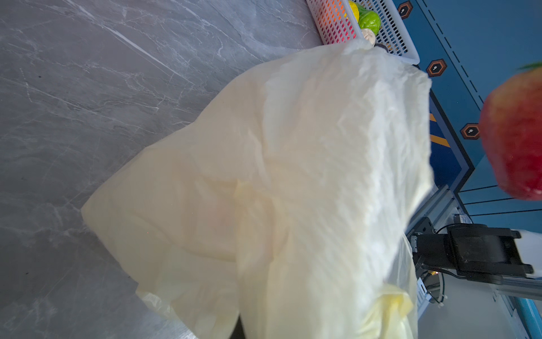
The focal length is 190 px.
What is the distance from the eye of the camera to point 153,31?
300 mm

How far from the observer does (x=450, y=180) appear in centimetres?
59.6

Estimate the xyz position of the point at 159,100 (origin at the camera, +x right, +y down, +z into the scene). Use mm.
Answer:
(-152, -89, 273)

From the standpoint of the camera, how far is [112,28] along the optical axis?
0.273 meters

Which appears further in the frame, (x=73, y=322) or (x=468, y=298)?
(x=468, y=298)

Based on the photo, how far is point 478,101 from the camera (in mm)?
513

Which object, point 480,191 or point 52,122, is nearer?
point 52,122

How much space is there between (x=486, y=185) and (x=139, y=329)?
837mm

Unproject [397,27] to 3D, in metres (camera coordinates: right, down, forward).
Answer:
(0.379, -0.367, 0.539)

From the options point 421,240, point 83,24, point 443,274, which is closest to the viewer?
point 83,24

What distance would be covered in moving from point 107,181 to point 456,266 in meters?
0.556

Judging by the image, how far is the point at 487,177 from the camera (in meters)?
0.531

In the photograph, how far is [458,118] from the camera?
54.9cm

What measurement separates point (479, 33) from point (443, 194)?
1.340 feet

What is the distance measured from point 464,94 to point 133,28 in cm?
79.4

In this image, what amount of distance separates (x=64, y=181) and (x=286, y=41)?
46.4cm

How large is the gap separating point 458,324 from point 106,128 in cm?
76.6

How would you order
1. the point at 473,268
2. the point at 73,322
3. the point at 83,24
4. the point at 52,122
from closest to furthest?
the point at 73,322 < the point at 52,122 < the point at 83,24 < the point at 473,268

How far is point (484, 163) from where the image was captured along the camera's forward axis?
530 mm

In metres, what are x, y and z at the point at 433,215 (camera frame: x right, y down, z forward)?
(0.462, 0.125, 0.517)

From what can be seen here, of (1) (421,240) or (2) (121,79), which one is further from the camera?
(1) (421,240)

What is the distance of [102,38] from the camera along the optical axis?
0.262 metres

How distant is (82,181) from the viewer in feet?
0.687
